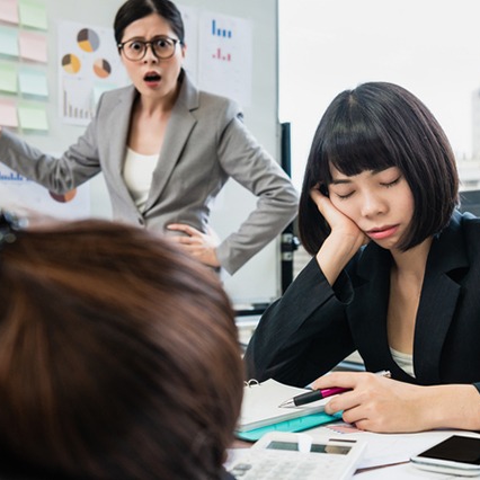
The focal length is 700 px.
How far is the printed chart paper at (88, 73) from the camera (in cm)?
244.9
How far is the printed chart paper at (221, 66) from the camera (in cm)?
281.8
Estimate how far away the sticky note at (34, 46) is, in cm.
233.8
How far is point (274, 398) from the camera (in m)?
1.040
